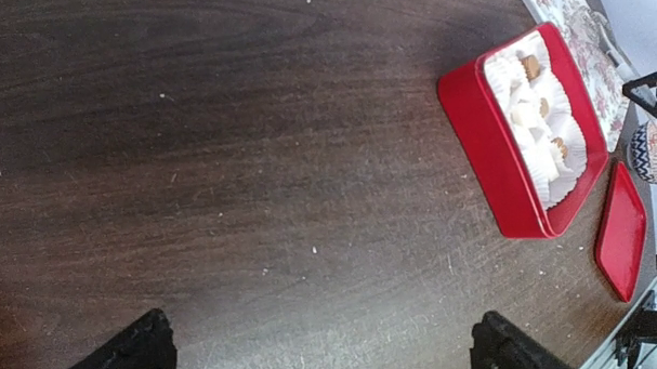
How much should the end effector move right or left, up or down, and forward or back to get to the red box at 465,94 in centimeters? The move is 12.2 centimetres right, 0.8 centimetres up and 22.5 centimetres forward.
